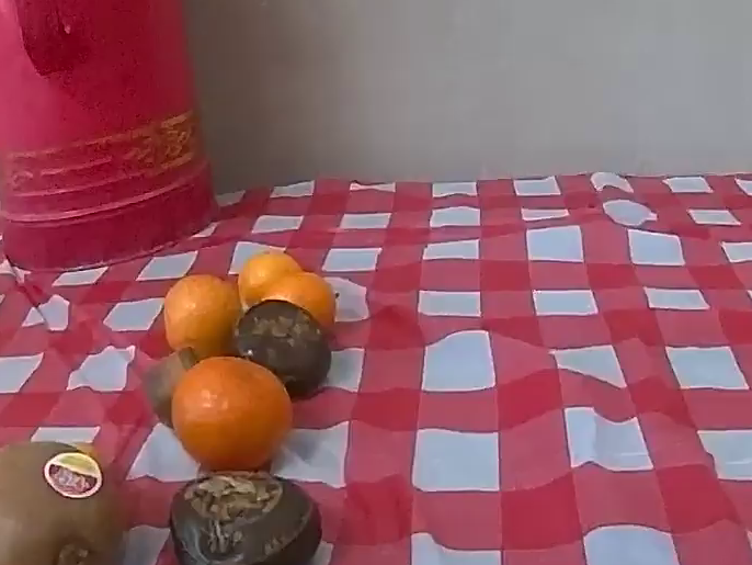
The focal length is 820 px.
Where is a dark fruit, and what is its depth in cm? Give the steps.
Location: (243, 532)
Opposite edges: (172, 537), (320, 537)
Size in pixels = 320 − 172 = 148 px
Physical size ≈ 4.2 cm
Depth = focal length × physical size ÷ size in pixels = 820 × 4.2 ÷ 148 = 23.3 cm
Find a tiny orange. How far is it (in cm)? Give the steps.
Location: (305, 290)
Opposite edges: (276, 280), (336, 309)
Size in pixels = √((336 − 276)² + (309 − 280)²) = 67 px
Physical size ≈ 2.9 cm
Depth = focal length × physical size ÷ size in pixels = 820 × 2.9 ÷ 67 = 35.5 cm
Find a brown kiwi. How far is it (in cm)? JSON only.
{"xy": [36, 512], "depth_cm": 21.7}
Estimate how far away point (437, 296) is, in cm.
39.2
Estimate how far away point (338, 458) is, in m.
0.28
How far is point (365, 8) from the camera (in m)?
0.52
